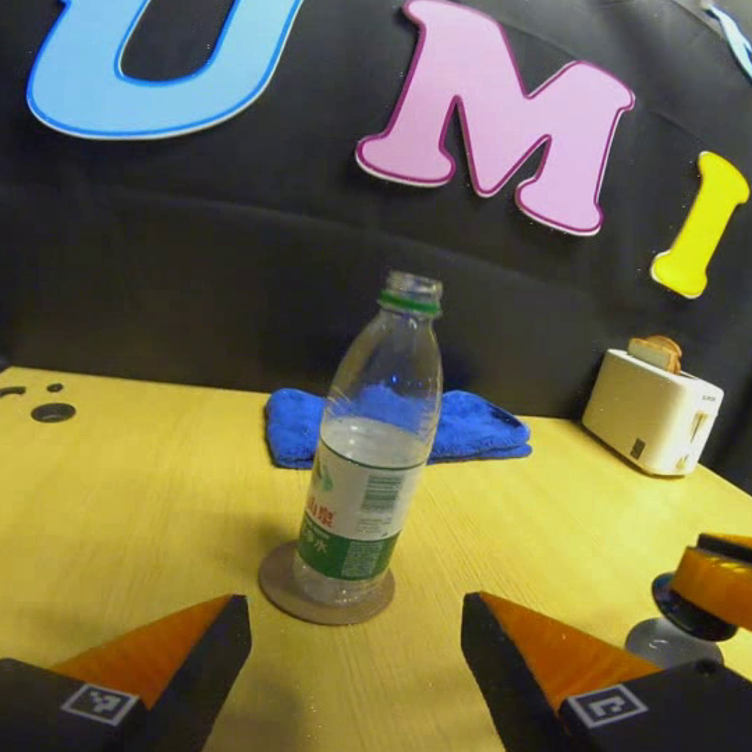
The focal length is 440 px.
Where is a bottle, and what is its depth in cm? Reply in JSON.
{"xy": [380, 412], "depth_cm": 21.8}
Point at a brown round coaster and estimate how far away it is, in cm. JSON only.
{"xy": [275, 568], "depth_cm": 29.8}
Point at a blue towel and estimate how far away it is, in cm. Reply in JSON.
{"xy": [479, 433], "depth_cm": 53.3}
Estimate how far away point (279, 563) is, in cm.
30.6
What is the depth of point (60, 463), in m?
0.351
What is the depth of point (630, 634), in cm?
25.7
